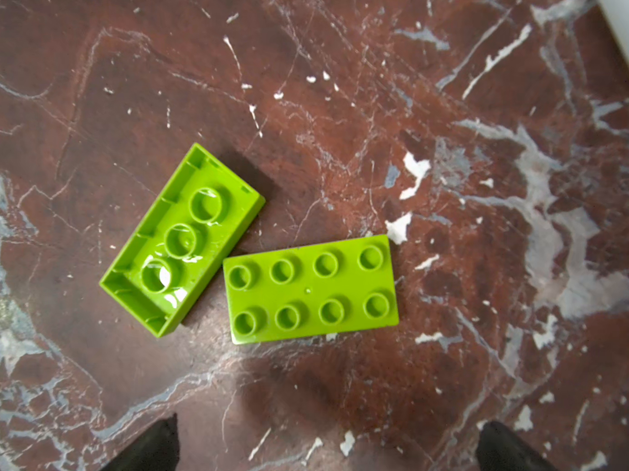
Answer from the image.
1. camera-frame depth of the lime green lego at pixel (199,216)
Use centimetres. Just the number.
11.9
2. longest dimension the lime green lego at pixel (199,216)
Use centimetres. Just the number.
6.5
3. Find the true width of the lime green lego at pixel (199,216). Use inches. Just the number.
1.3
